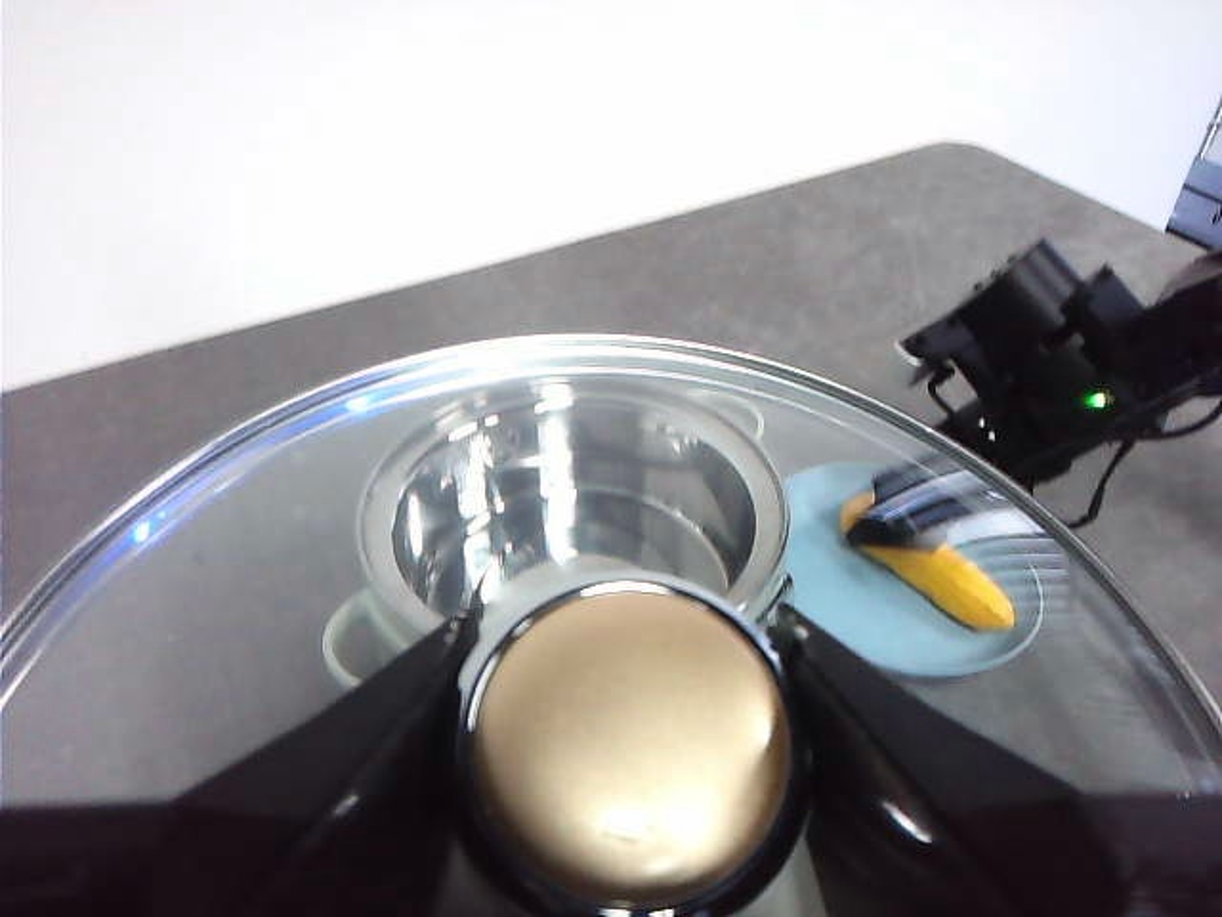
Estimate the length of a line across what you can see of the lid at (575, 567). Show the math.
Actual size ≈ 20.0 cm
Edges: (55, 572), (1097, 562)
Size in pixels = √((1097 − 55)² + (572 − 562)²) = 1042 px
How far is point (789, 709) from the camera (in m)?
0.105
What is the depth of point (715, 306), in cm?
86.3
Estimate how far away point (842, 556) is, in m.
0.597
